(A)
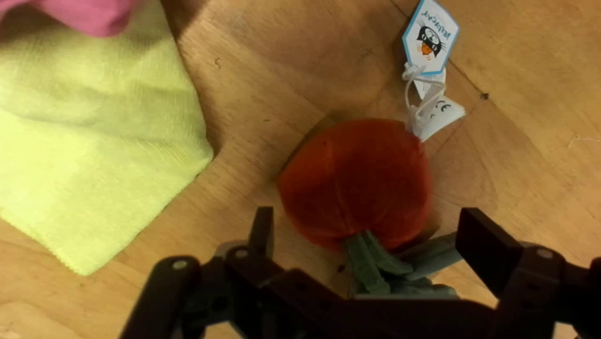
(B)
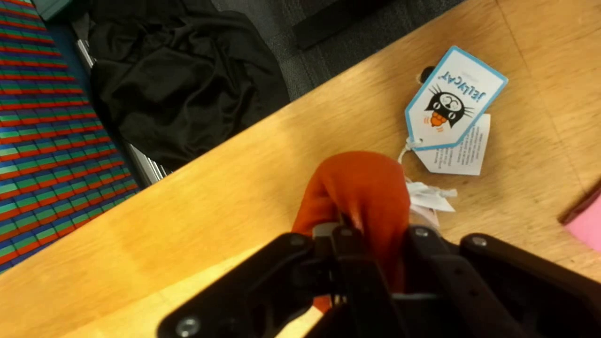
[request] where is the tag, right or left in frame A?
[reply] right
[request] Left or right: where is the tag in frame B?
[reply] right
